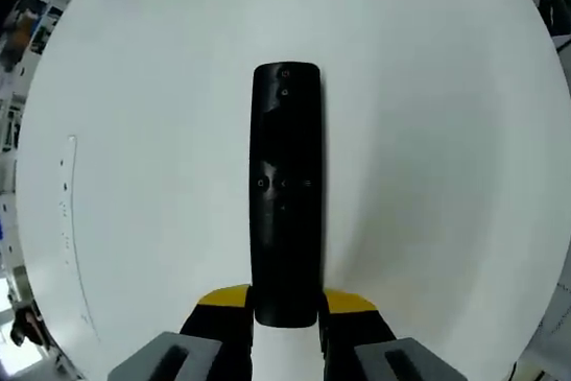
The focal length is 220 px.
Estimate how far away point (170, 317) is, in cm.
14.7
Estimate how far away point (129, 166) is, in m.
0.150
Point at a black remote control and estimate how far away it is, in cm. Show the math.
Location: (286, 106)
Edge pixels: (250, 194), (322, 194)
Size in the image = 322 − 250 = 72 px
True size ≈ 3.7 cm
Distance from the camera = focal length × true size ÷ size in the image = 220 × 3.7 ÷ 72 = 11.3 cm
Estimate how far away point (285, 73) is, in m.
0.107
